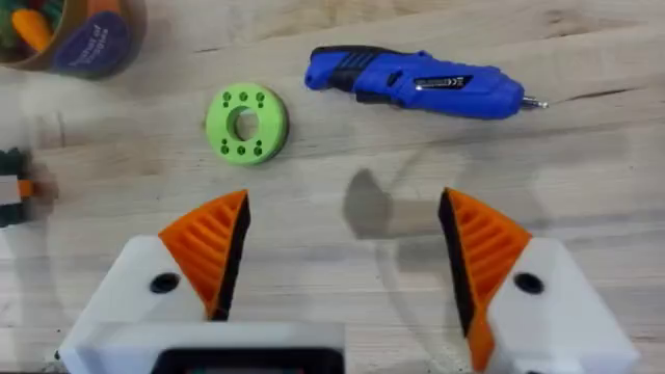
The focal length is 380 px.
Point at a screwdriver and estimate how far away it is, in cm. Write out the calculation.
Pixel: (411, 81)
Opposite edges: (423, 108), (431, 55)
Apparent size = √((431 − 423)² + (108 − 55)²) = 54 px
True size ≈ 4.9 cm
Depth = focal length × true size / apparent size = 380 × 4.9 / 54 = 34.5 cm
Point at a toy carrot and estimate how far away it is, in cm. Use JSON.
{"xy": [28, 21], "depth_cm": 40.0}
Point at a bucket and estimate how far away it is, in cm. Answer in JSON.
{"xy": [86, 51], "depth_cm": 39.9}
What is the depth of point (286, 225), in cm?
41.7
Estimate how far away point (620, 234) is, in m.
0.348
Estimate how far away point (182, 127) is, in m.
0.442
